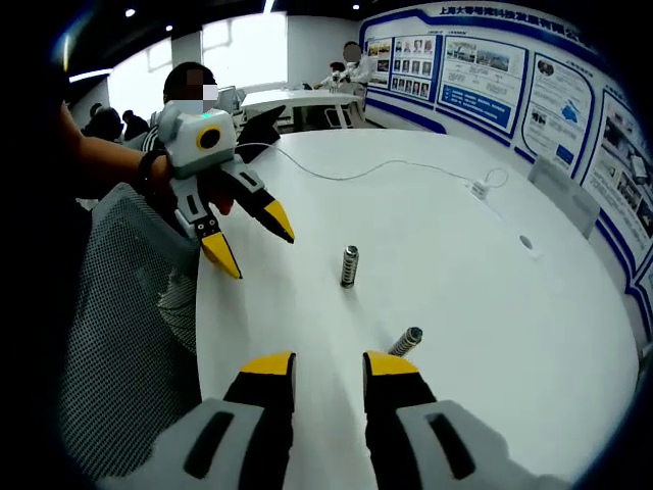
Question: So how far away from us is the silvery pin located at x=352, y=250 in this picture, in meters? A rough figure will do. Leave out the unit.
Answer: 0.21

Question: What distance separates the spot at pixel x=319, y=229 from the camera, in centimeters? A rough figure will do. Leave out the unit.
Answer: 32

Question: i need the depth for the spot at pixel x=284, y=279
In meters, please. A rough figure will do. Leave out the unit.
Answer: 0.25

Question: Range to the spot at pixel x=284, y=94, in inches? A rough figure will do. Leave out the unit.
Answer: 80

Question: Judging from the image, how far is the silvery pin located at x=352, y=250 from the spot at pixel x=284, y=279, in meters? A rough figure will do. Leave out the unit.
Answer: 0.09

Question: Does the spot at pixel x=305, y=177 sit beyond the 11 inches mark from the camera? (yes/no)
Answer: yes

